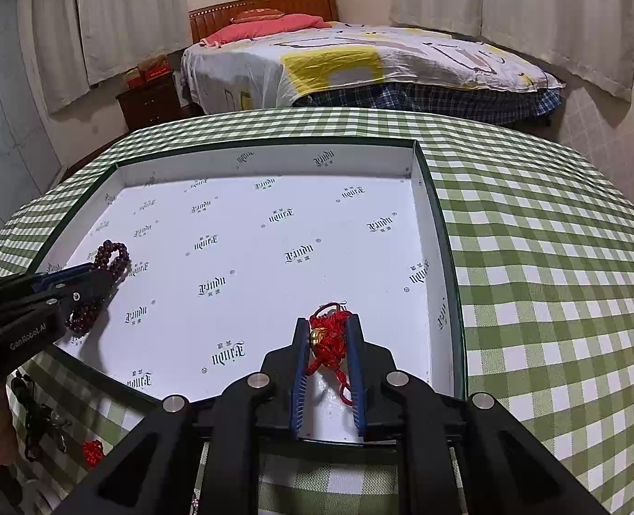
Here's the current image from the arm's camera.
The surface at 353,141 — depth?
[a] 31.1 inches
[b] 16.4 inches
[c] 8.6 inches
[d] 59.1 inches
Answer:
[c]
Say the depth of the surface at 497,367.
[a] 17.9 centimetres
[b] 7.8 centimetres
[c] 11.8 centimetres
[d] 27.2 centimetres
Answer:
[c]
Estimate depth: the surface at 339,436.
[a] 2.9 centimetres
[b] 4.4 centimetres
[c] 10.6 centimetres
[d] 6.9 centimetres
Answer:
[c]
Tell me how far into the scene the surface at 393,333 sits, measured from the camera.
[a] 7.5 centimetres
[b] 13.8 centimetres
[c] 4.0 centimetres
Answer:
[b]
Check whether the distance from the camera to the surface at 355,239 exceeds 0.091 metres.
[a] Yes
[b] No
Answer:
[a]
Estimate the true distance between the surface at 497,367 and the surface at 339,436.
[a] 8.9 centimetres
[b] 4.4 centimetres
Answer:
[a]
